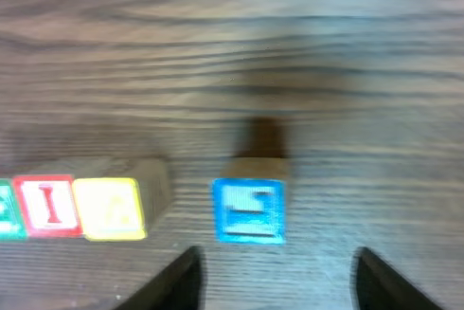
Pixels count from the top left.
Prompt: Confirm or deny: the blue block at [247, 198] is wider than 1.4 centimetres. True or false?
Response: true

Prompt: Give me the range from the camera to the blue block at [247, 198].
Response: 12.7 centimetres

